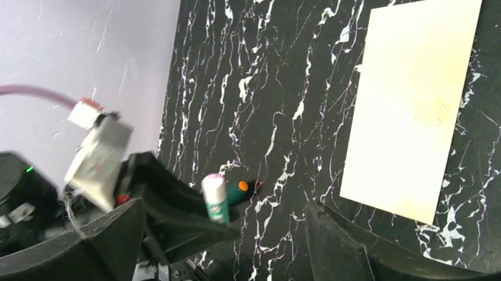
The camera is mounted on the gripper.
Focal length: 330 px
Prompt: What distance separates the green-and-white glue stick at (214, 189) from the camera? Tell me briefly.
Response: The estimated depth of the green-and-white glue stick at (214, 189) from the camera is 311 mm.

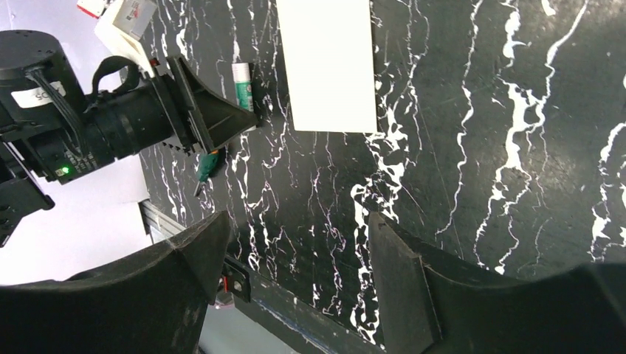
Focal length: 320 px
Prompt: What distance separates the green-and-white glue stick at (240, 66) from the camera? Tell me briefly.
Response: The estimated depth of the green-and-white glue stick at (240, 66) from the camera is 392 mm.

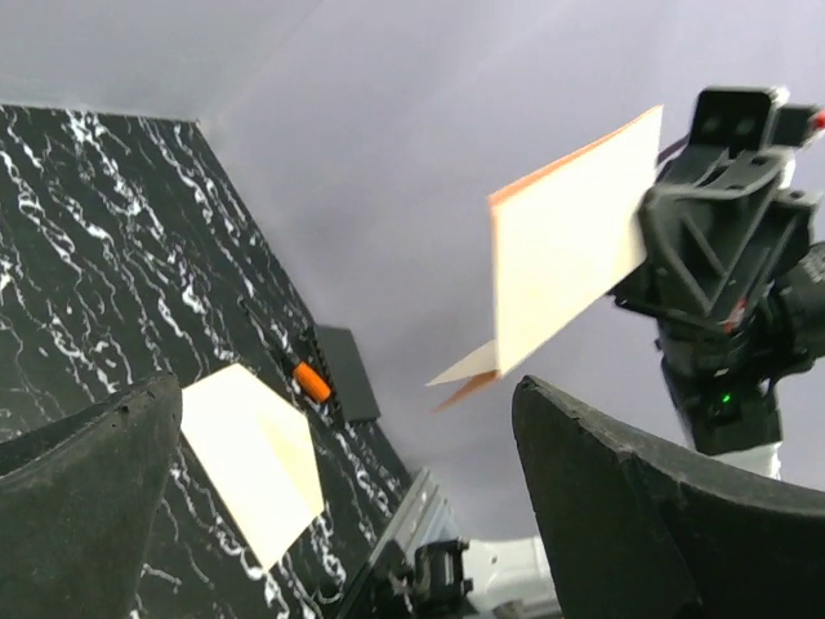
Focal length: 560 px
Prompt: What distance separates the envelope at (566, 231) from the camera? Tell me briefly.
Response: The estimated depth of the envelope at (566, 231) from the camera is 204 mm.

